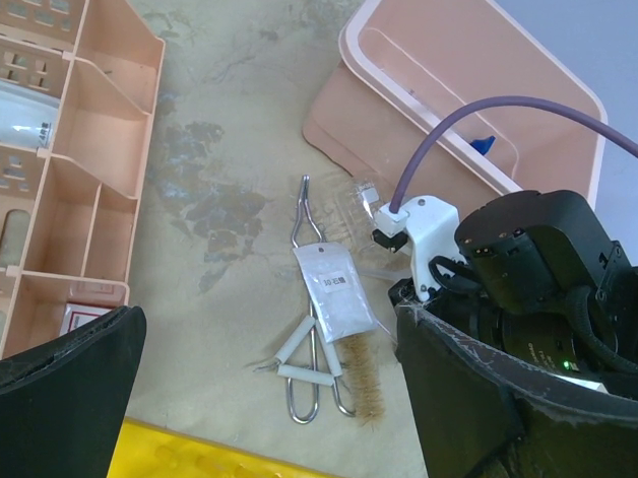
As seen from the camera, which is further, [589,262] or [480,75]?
[480,75]

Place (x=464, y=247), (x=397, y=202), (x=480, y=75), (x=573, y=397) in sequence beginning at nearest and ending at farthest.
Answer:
1. (x=573, y=397)
2. (x=464, y=247)
3. (x=397, y=202)
4. (x=480, y=75)

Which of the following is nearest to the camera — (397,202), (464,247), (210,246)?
(464,247)

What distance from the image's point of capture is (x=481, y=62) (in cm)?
51.6

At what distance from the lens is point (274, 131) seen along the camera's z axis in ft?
1.538

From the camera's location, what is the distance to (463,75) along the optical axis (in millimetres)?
536

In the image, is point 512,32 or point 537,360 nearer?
point 537,360

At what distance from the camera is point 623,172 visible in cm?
63.1

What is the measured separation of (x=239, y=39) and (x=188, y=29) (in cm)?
5.7

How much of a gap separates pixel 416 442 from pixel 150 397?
258 millimetres

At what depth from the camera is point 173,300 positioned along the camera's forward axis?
36.5 cm

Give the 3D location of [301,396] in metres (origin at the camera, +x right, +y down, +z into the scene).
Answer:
(-0.017, 0.141, 0.390)

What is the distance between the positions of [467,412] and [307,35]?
531 millimetres

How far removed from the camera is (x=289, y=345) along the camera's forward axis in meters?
0.384

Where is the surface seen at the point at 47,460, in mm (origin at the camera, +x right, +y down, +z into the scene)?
(-56, 45, 85)

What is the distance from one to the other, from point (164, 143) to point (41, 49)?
132 millimetres

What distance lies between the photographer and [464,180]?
0.400 metres

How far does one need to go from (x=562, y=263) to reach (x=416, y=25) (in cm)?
37.7

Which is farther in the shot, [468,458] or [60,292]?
[60,292]

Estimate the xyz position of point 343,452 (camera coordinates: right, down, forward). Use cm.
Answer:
(2.2, 19.3, 39.3)

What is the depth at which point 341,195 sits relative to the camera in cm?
48.2

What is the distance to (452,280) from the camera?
327 millimetres

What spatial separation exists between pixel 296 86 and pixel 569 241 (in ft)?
1.182
